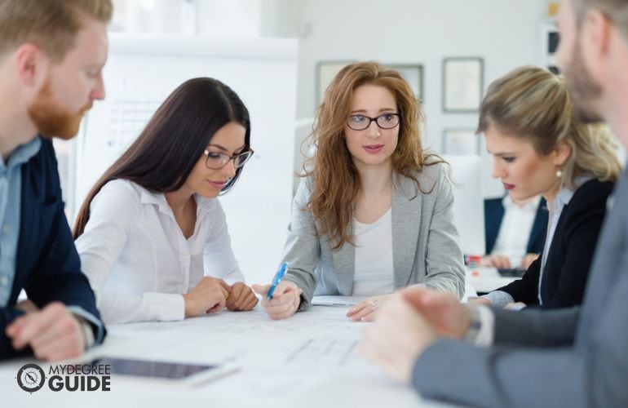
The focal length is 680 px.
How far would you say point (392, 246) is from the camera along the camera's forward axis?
210 centimetres

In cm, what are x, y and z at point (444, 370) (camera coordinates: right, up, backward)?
(16, -21, -87)

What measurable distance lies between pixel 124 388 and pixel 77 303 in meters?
0.37

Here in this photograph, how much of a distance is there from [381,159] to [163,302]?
845 mm

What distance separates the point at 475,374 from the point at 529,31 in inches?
224

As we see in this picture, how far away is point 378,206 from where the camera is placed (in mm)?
2156

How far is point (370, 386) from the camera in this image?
0.98 m

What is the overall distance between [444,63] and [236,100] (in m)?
4.47

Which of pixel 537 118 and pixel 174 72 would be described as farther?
pixel 174 72

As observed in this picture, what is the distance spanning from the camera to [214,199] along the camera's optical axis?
2.08 meters

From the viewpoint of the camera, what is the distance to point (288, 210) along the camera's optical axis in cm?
307

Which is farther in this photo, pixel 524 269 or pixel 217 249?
pixel 524 269

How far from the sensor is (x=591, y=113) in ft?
3.30

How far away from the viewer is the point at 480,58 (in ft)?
19.8

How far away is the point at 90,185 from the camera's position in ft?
9.84

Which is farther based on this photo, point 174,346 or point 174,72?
point 174,72

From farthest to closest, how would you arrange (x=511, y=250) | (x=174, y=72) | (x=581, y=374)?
(x=511, y=250)
(x=174, y=72)
(x=581, y=374)

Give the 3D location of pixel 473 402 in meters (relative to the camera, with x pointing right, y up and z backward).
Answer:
(0.20, -0.25, -0.85)

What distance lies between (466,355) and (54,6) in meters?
0.91

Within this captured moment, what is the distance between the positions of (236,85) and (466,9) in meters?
3.61

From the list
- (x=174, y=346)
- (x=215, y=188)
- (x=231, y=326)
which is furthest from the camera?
(x=215, y=188)

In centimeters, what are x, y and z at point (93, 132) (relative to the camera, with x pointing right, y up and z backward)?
(-98, 32, -304)

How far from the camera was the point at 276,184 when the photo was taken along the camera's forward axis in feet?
10.1
